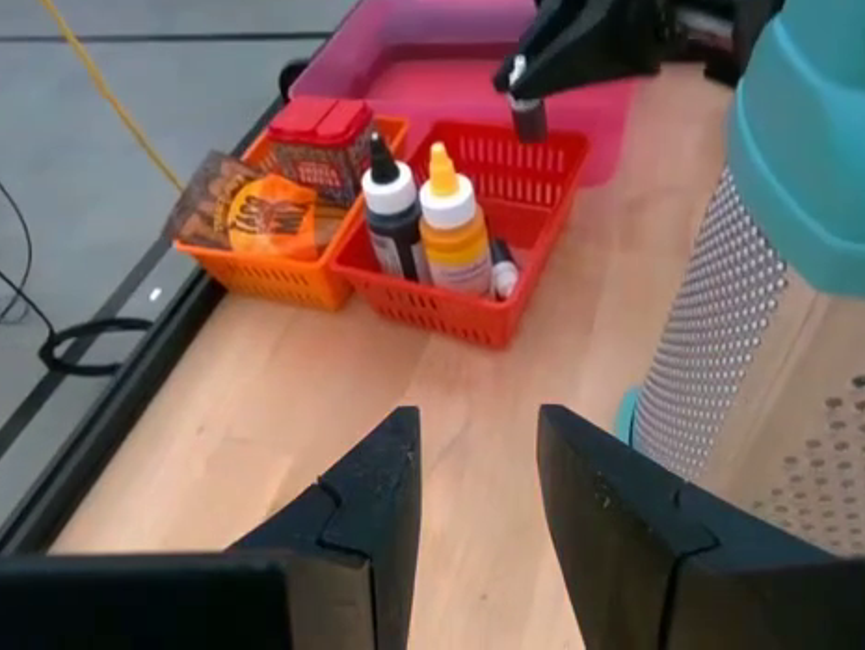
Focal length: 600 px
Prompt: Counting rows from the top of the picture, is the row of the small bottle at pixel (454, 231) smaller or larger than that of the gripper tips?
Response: The row number is smaller for the small bottle at pixel (454, 231).

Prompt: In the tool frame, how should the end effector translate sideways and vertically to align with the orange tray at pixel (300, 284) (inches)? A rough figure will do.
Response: To center the orange tray at pixel (300, 284) on the tool axis, the gripper moves 3 in to the left and 2 in down.

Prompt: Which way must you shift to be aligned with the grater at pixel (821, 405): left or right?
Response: Right.

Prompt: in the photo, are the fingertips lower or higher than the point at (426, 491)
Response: In the photo, the fingertips appear higher than the point at (426, 491).

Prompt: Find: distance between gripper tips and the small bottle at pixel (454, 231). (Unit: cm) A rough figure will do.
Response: The fingertips are 20 cm from the small bottle at pixel (454, 231).

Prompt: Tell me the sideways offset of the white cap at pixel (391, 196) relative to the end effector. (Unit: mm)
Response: For the white cap at pixel (391, 196): 26 mm to the left.

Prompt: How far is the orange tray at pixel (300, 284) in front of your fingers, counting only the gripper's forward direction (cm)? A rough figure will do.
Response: Around 26 cm to go.

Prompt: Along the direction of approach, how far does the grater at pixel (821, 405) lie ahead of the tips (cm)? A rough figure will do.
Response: Roughly 4 cm ahead of the tips.

